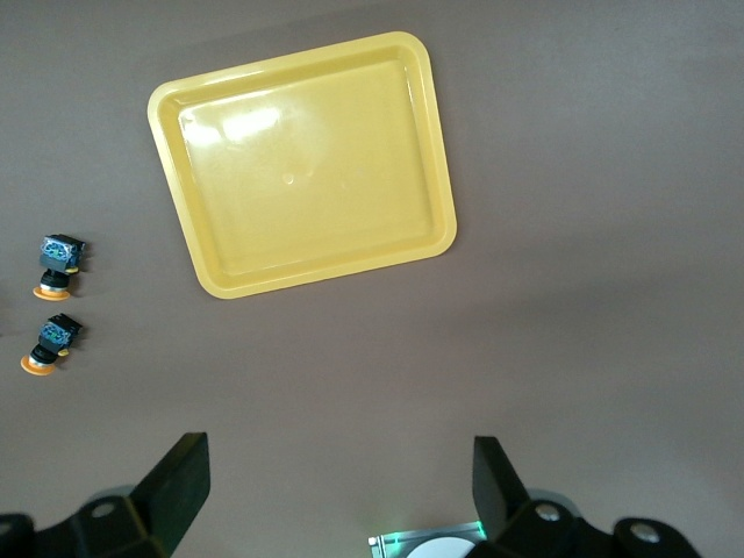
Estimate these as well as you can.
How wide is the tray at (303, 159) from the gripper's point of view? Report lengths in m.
0.33 m
